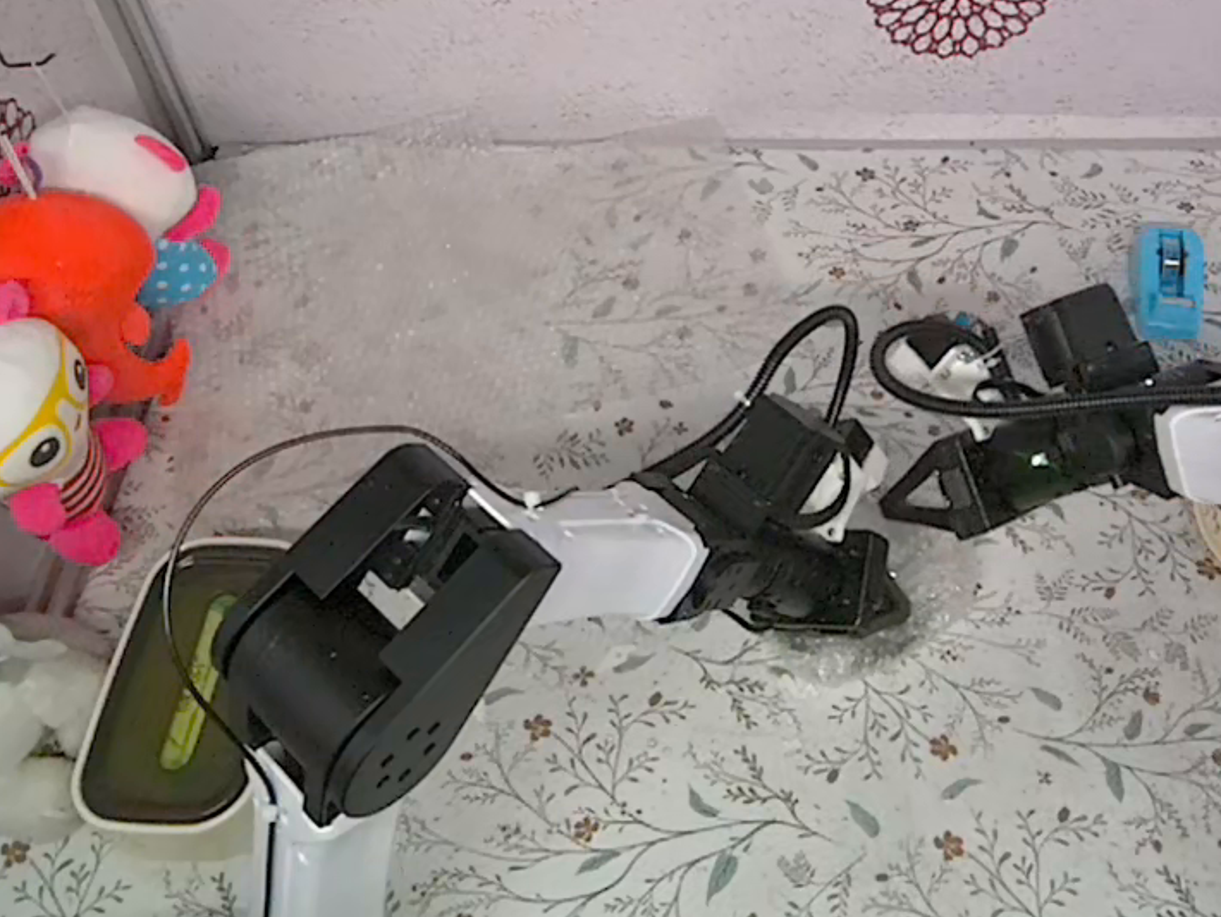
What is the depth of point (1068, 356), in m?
0.80
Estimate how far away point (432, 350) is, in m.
1.09
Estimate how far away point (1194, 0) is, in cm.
116.7
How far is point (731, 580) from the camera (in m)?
0.74
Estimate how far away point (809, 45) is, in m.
1.21
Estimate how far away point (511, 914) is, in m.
0.81
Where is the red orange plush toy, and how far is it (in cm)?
(71, 262), 91.2 cm
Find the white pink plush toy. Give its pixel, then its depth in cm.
(121, 159), 96.1 cm
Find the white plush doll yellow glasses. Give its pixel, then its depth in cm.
(2, 412), 81.4 cm
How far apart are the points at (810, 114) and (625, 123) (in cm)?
18.3
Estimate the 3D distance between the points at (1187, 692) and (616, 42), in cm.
73.0
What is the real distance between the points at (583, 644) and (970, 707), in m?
0.28
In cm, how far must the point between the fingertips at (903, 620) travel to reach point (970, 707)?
7.5
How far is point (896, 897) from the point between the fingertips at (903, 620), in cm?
18.2
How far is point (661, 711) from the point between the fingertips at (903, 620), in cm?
18.4
